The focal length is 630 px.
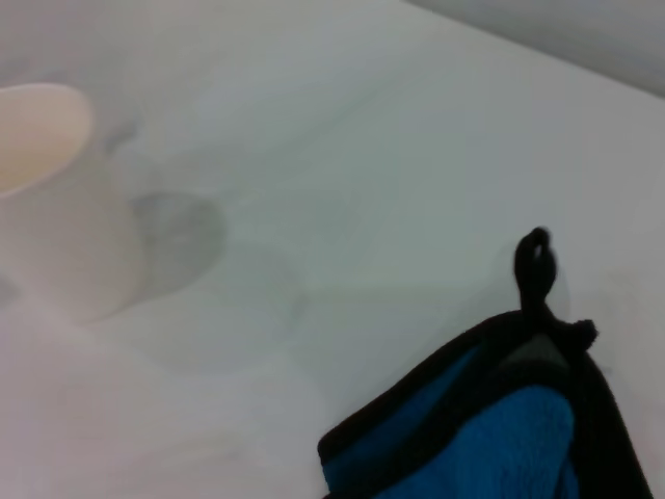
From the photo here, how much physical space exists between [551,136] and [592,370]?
0.136 meters

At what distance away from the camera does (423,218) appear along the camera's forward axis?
0.941 feet

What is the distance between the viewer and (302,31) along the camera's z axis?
410 mm

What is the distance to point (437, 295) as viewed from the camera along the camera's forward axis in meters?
0.258

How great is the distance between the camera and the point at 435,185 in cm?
30.0

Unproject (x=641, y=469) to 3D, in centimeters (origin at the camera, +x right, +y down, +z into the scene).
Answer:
(9.5, 6.9, 20.0)

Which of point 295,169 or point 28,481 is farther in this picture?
point 295,169

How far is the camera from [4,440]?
0.799 ft

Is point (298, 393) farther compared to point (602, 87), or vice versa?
point (602, 87)

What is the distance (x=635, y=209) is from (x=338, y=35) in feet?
0.708

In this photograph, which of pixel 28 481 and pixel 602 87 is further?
pixel 602 87

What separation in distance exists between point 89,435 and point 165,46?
0.276m

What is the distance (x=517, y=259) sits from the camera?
26.1 centimetres

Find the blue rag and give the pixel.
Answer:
(488, 438)

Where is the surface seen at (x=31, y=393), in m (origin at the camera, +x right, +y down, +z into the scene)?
(-0.124, 0.057, 0.256)

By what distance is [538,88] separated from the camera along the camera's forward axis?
337mm

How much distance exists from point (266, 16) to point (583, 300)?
11.55 inches

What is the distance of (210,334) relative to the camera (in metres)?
0.262
